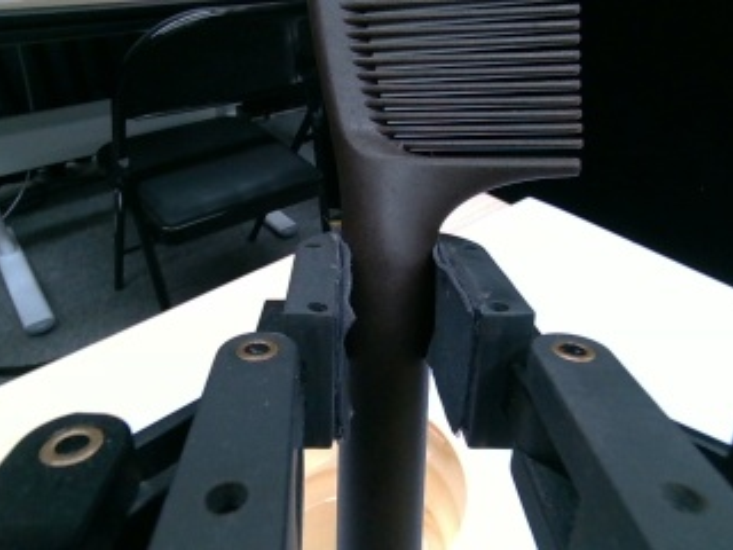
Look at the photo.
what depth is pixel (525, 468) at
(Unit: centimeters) approx. 7.6 centimeters
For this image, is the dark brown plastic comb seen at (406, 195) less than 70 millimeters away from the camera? no
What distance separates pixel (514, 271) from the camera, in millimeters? approx. 468 millimeters
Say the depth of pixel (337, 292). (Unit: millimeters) approx. 87 millimeters
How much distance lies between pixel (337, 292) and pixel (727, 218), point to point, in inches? approx. 39.9 inches
